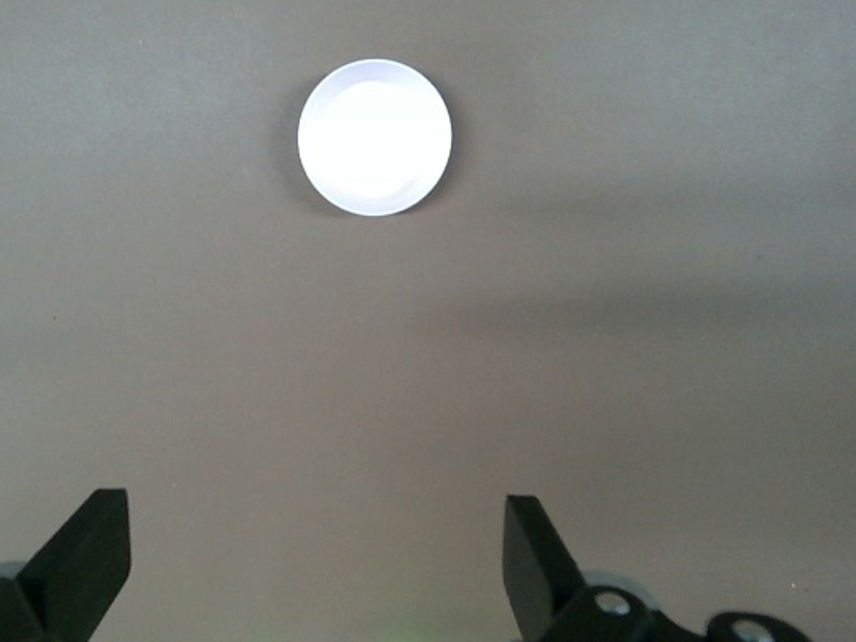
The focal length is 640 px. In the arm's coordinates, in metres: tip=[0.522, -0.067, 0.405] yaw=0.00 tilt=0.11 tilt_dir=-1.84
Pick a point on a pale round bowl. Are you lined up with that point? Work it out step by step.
Pale round bowl: pixel (376, 137)
Going straight down, the gripper lands at: (359, 270)
Error right in the image ≈ 0.017 m
Error up in the image ≈ 0.114 m
Image right, in the arm's axes = (cos(yaw), sin(yaw)) = (cos(0.00), sin(0.00)) = (1.000, 0.000)
Image up, in the arm's axes = (-sin(yaw), cos(yaw)) = (0.000, 1.000)
Move = error right × image right + error up × image up = 0.017 × (1.000, 0.000) + 0.114 × (0.000, 1.000) = (0.017, 0.114) m
New position = tip + move = (0.522, -0.067) + (0.017, 0.114) = (0.539, 0.047) m
Length of the move = √(0.017² + 0.114²) = 0.115 m
Lined up (within 0.02 m)? 0.115 ≥ 0.02, so no
